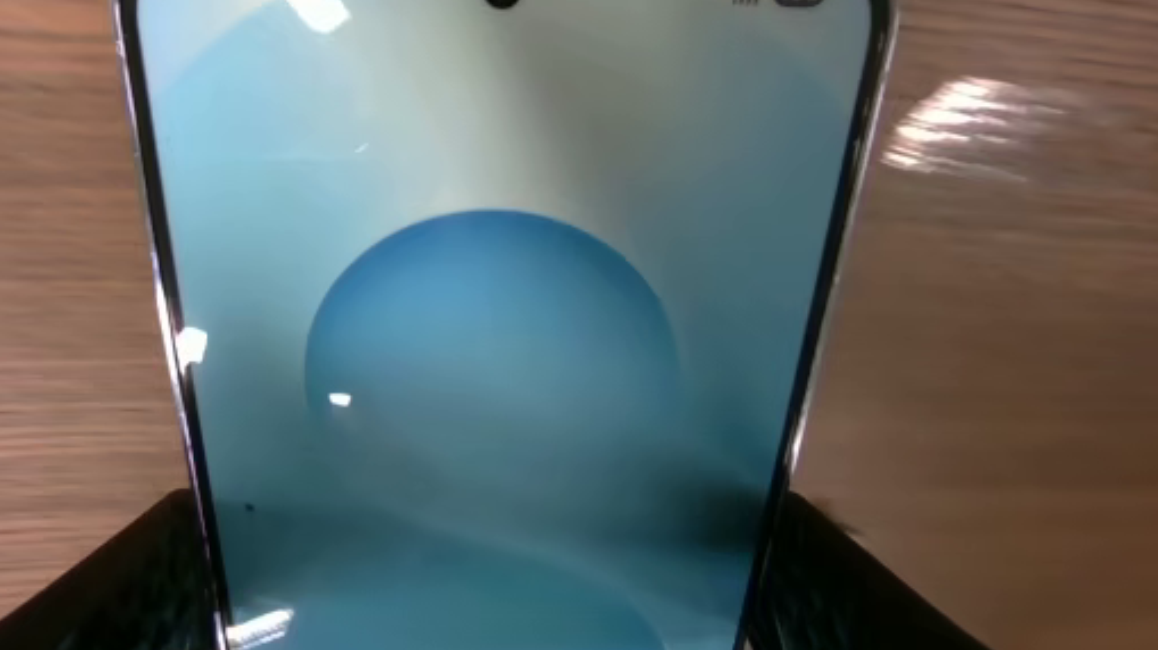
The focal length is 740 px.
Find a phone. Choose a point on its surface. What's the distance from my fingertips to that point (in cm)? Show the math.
Where the fingertips would meet: at (474, 533), depth ≈ 9.5 cm
Phone: at (503, 126), depth ≈ 7.0 cm
Forward = object depth − fingertip depth = 7.0 − 9.5 = -2.5 cm
Right of the fingertips ≈ 0.3 cm
Down from the fingertips ≈ -4.8 cm
Straight-line distance = √(forward² + right² + down²) = √((-2.5)² + 0.3² + (-4.8)²) = 5.4 cm
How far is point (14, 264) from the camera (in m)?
0.12
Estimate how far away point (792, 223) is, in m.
0.07
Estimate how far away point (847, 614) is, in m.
0.07
